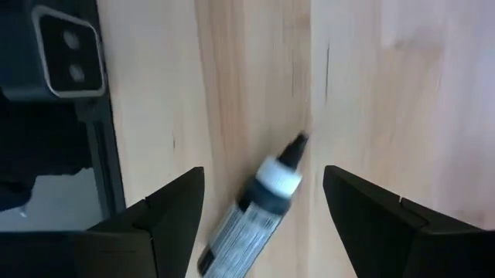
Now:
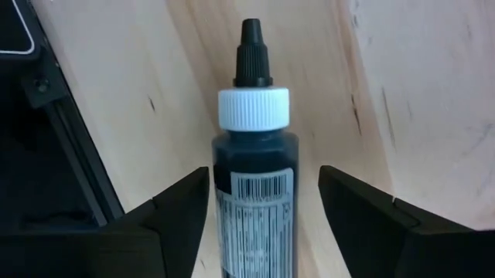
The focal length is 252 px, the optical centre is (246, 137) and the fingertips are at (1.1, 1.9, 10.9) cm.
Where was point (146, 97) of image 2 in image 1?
[173, 140]
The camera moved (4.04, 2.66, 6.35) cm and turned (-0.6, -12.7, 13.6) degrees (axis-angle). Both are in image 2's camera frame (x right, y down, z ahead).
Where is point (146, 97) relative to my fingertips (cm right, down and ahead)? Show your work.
Match in image 1: (173, 140)
Lens distortion: small
With the camera's turn undone = (173, 140) rotated by (0.6, 12.7, -13.6) degrees = (233, 147)
Shift in x = 233 − 146 = 87 px
Pixels from centre = 233 − 246 = -13 px
Depth = (focal length × move right − pixels from centre × move ahead) / shift = (252 × 4.04 − (-13) × 6.35) / 87 = (1018.08 − (-82.55)) / 87 = 1100.63 / 87 = 12.7 cm
Right of the camera = (x − centre x) × depth / focal length = (146 − 246) × 12.7 / 252 = -5.0 cm
Down from the camera = (y − centre y) × depth / focal length = (97 − 137) × 12.7 / 252 = -2.0 cm
From the fingertips = (right, down, depth) − fingertips = (-5.0, -2.0, 12.7) − (1.1, 1.9, 10.9) = (-6.1, -3.9, 1.8) cm
Is that point where the fingertips would close? no
